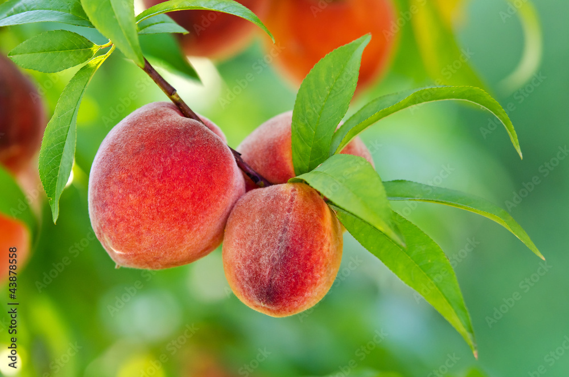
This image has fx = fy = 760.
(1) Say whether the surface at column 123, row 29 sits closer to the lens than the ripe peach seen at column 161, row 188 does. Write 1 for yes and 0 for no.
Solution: 1
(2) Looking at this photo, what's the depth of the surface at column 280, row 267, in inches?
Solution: Close to 12.5 in.
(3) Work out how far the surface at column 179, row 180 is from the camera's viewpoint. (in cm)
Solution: Its depth is about 32.0 cm.
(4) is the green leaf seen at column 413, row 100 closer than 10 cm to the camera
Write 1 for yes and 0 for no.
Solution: 0
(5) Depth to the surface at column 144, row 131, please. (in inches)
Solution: Approximately 12.9 in.
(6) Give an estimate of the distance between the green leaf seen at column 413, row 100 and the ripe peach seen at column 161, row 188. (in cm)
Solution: Around 11.1 cm, point to point.
